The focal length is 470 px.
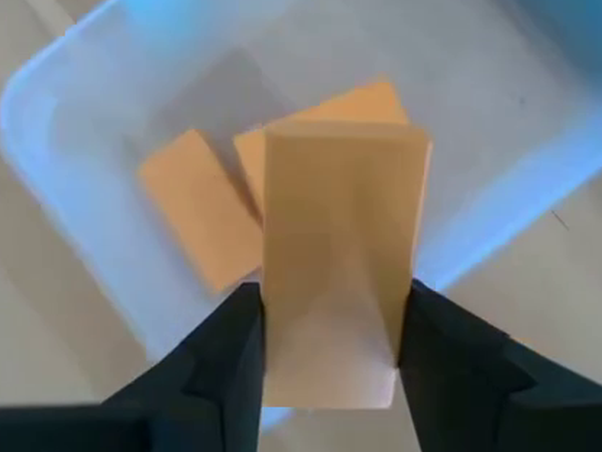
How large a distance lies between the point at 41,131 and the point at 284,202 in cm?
11.4

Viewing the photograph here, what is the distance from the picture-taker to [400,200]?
0.09m

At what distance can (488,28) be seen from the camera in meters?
0.20

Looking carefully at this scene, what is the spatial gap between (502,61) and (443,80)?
0.98 inches

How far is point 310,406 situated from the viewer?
102mm

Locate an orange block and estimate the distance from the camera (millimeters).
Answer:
[343, 213], 86 millimeters

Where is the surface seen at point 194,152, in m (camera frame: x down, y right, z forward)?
(-0.029, -0.043, 0.188)

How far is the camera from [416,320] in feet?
0.29

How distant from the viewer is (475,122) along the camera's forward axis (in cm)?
19.6

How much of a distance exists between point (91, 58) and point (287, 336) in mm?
122

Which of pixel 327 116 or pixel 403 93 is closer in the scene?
pixel 327 116

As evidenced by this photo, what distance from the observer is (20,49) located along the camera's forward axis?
21.0 cm

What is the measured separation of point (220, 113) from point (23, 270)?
4.44 inches

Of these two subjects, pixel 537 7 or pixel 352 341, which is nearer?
pixel 352 341

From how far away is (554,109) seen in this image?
0.627ft

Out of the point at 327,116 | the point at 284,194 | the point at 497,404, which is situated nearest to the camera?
the point at 497,404

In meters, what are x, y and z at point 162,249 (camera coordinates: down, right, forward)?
(0.010, -0.060, 0.204)

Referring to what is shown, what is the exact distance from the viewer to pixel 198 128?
20.1cm
